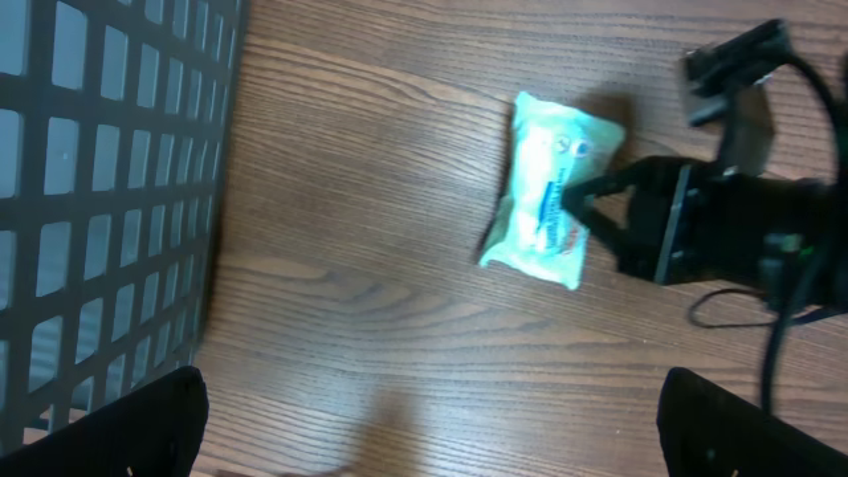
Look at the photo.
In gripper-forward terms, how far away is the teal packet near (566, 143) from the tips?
23.2cm in the pointing direction.

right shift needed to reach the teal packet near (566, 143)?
yep

